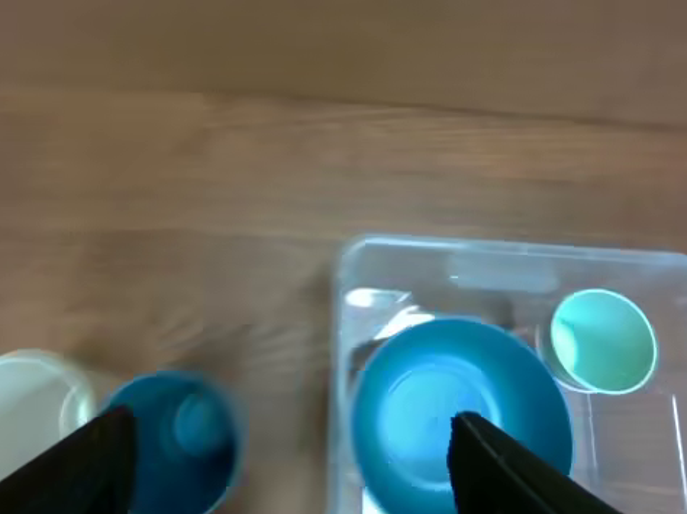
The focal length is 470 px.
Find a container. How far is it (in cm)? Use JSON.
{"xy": [528, 261], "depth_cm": 35.7}
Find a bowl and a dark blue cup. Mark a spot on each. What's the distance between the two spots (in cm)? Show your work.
Bowl: at (441, 406), depth ≈ 41.4 cm
Dark blue cup: at (180, 433), depth ≈ 42.8 cm
Difference across the image ≈ 23.5 cm
Depth difference = 42.8 - 41.4 = 1.4 cm
Distance = sqrt(difference across the image^2 + depth difference^2) = sqrt(23.5^2 + 1.4^2) = 23.5 cm
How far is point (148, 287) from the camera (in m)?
0.471
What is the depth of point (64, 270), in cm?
47.4
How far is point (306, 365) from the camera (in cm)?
45.4
